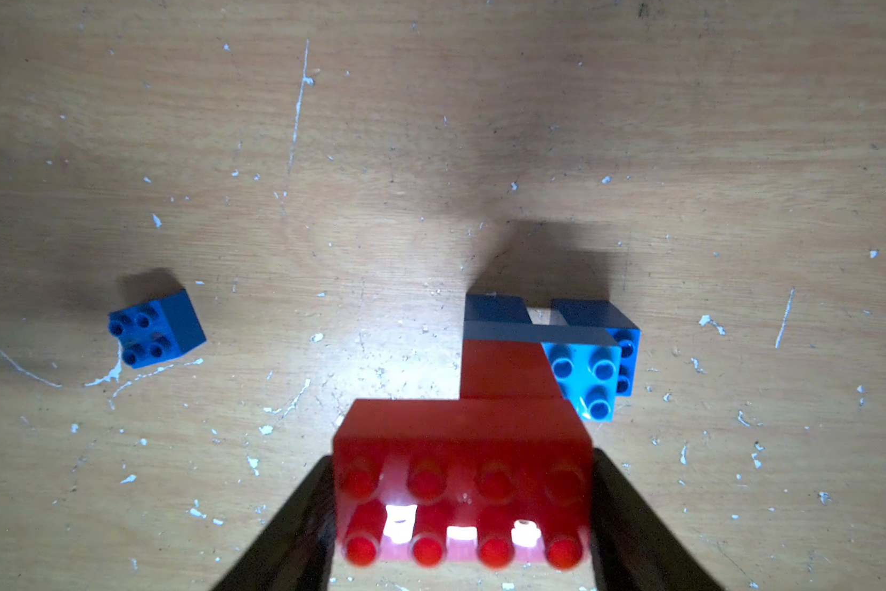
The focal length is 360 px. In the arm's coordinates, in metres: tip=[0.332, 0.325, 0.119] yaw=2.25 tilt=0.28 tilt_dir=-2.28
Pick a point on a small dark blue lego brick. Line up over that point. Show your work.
Small dark blue lego brick: pixel (157, 330)
Spot straight below the gripper: (452, 473)
Error right in the image ≈ -0.163 m
Error up in the image ≈ 0.000 m
Image right, in the arm's axes = (cos(yaw), sin(yaw)) = (cos(2.25), sin(2.25)) = (-0.628, 0.778)
Image up, in the arm's axes = (-sin(yaw), cos(yaw)) = (-0.778, -0.628)
Move = error right × image right + error up × image up = -0.163 × (-0.628, 0.778) + 0.000 × (-0.778, -0.628) = (0.102, -0.127) m
Goal = tip + move = (0.332, 0.325) + (0.102, -0.127) = (0.434, 0.198) m
Distance to move = √(0.102² + (-0.127)²) = 0.163 m
Already lined up (within 0.02 m)? 0.163 ≥ 0.02, so no
